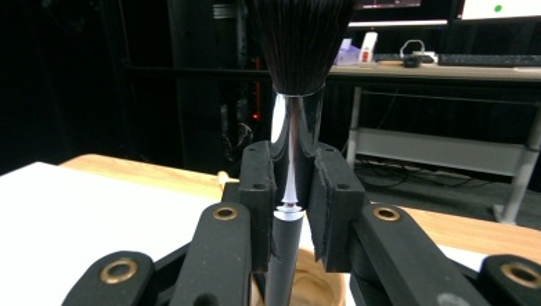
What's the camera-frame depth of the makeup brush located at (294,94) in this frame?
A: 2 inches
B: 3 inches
B
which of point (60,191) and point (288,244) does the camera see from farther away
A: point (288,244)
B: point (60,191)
B
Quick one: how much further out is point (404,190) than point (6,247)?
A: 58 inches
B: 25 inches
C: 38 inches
A
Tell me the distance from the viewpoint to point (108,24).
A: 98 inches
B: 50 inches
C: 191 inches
B
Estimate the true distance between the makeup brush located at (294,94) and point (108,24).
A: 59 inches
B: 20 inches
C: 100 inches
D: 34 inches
A
